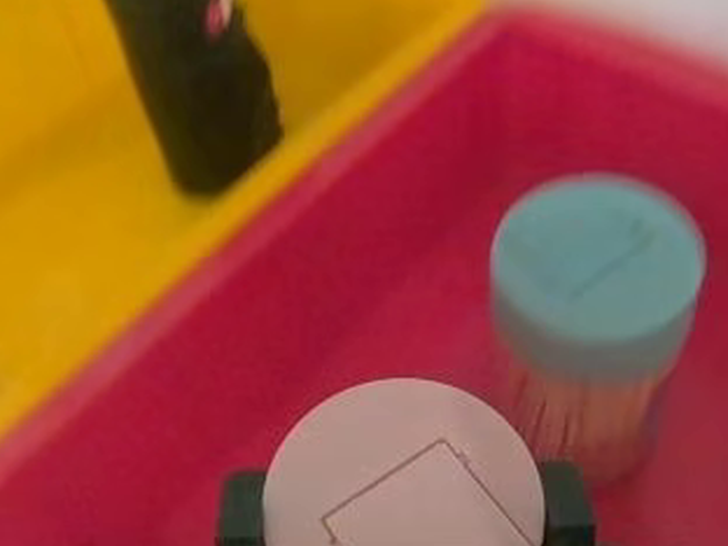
The real-world width of the blue-grey lid at pixel column 600, row 257 is close to 47mm.
A string stretched from the blue-grey lid at pixel column 600, row 257 to the pink lid at pixel column 402, row 491 would measure 81mm.
From the camera's viewpoint, the closer of the blue-grey lid at pixel column 600, row 257 and the pink lid at pixel column 402, row 491 is the pink lid.
